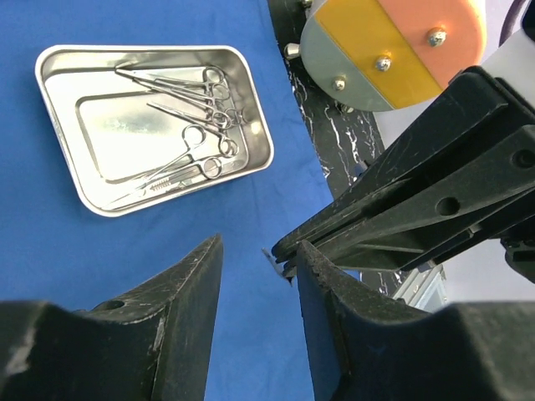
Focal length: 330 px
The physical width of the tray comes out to 164 millimeters.
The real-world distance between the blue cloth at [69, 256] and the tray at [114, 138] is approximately 129 millimeters.
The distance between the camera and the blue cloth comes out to 307 millimeters.
